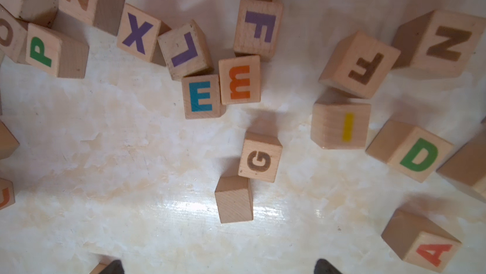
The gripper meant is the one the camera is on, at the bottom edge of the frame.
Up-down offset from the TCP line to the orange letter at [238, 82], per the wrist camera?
Estimate: 71 mm up.
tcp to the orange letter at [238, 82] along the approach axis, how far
About 89 mm.
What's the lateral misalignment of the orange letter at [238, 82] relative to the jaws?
Close to 15 mm right.
